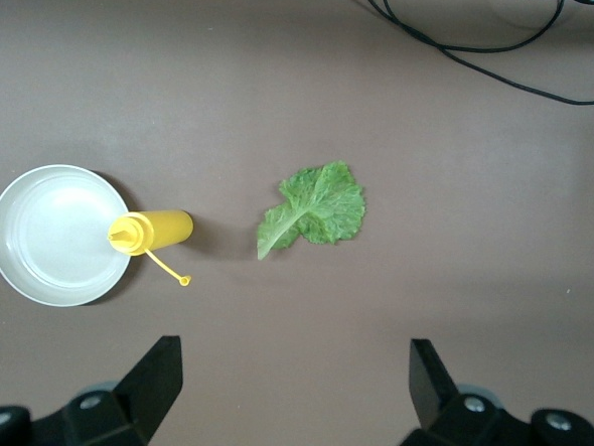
If you nudge a selection box from the yellow squeeze bottle located at 137,234 to the lettuce leaf on this image using arrow keys, do you press left or right?
=> right
If the robot pushed the lettuce leaf sideways toward the yellow squeeze bottle located at 137,234, would it push to the left or right, as seen by the camera?
=> left
